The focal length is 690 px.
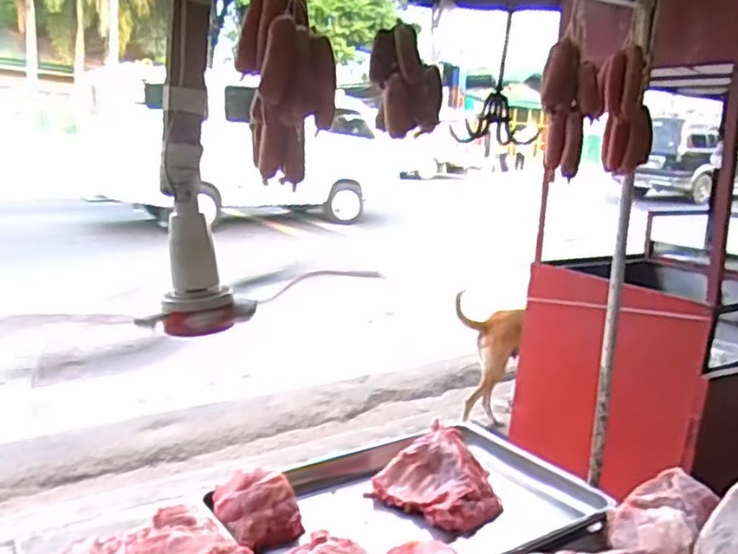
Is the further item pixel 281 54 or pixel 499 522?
pixel 499 522

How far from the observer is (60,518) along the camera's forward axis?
2476 millimetres

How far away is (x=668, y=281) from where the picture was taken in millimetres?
2461

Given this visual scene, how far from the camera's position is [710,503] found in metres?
0.97

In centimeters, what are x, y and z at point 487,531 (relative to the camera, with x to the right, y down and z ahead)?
(20.2, 43.5, 117.1)

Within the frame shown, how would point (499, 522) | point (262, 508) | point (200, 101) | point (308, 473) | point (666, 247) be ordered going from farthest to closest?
1. point (666, 247)
2. point (308, 473)
3. point (499, 522)
4. point (262, 508)
5. point (200, 101)

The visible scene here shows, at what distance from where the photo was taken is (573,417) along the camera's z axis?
2.01 metres

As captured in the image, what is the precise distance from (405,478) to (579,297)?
1.01 meters

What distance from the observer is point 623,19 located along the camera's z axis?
1093mm

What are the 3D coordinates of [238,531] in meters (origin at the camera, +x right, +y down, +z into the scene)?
(-0.191, 0.374, 1.007)

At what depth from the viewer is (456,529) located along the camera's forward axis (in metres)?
1.06

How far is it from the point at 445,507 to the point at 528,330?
117.4 centimetres

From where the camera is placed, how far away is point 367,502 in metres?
1.17

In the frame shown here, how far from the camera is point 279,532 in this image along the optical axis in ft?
3.36

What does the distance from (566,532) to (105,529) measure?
5.713 ft

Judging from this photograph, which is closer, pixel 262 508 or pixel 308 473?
pixel 262 508

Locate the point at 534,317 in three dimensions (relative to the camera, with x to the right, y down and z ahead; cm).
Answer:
(51.3, 12.5, 213.4)

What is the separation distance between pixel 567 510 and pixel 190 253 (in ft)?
2.48

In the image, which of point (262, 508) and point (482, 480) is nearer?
point (262, 508)

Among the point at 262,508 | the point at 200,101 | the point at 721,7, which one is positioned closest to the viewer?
the point at 200,101

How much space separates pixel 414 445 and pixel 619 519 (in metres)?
0.37

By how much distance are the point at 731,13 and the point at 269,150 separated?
1366 millimetres

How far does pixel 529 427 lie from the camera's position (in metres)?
2.17
